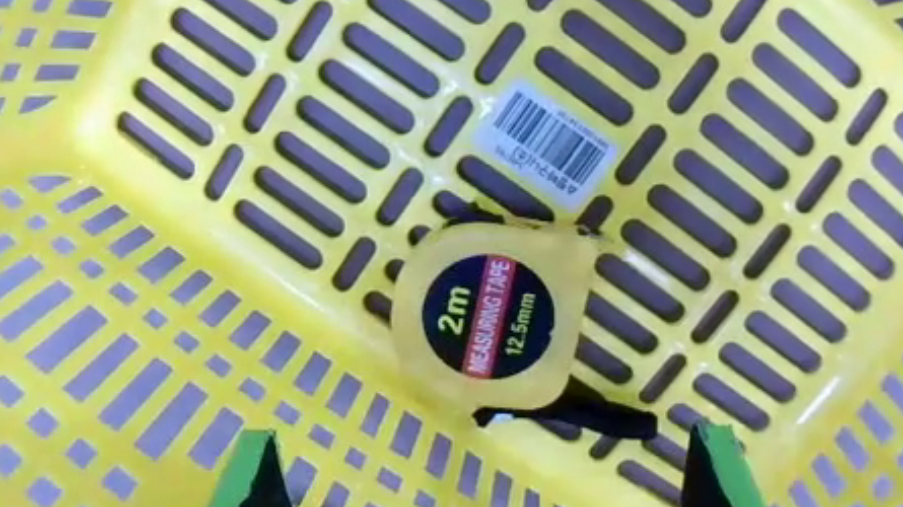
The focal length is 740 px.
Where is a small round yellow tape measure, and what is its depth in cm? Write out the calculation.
Location: (494, 313)
Edges: (399, 291), (577, 332)
Apparent span = √((577 - 399)² + (332 - 291)²) = 183 px
Real span ≈ 5.4 cm
Distance = focal length · real span / apparent span = 740 · 5.4 / 183 = 21.8 cm
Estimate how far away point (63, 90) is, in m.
0.216
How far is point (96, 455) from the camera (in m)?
0.150
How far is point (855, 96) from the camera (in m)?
0.214
